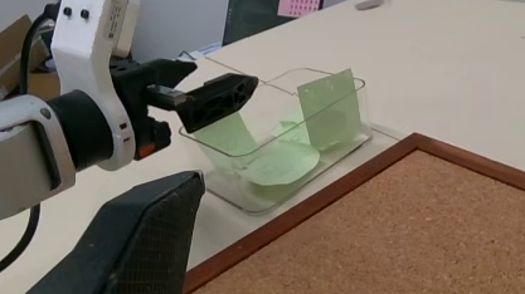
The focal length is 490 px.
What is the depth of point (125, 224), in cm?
7.2
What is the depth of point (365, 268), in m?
0.295
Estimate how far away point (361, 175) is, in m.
0.377
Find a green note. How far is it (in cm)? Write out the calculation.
Position in the image: (330, 103)
Edge pixels: (303, 117), (358, 104)
Size in the image = sqrt((358 - 303)^2 + (117 - 104)^2) = 57 px
Physical size: about 4.9 cm
Depth = focal length * physical size / size in the image = 490 * 4.9 / 57 = 42.1 cm
